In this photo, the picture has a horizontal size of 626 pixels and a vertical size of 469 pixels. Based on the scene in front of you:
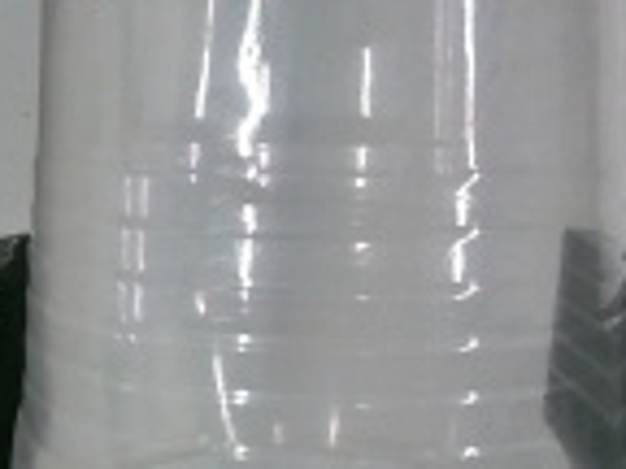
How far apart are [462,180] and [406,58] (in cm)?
1.0

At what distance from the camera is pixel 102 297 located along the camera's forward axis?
73 millimetres

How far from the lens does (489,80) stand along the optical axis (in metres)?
0.074

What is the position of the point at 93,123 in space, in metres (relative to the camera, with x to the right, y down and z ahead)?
(-0.017, -0.009, 0.074)

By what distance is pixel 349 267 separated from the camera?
0.232 ft

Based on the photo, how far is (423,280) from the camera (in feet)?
0.237

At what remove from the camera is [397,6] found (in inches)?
2.81

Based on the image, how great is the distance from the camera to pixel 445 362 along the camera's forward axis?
7.3 cm

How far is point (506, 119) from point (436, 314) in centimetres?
1.6

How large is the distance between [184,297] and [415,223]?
18 millimetres

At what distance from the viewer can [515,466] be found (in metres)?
0.076

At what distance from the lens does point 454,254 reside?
0.240 feet

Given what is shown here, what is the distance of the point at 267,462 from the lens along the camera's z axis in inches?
2.79

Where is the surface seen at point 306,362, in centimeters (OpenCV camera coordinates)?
(-0.1, 1.0, 7.1)

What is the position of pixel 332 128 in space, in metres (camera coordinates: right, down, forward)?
(0.001, -0.008, 0.071)

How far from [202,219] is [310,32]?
1.6 centimetres
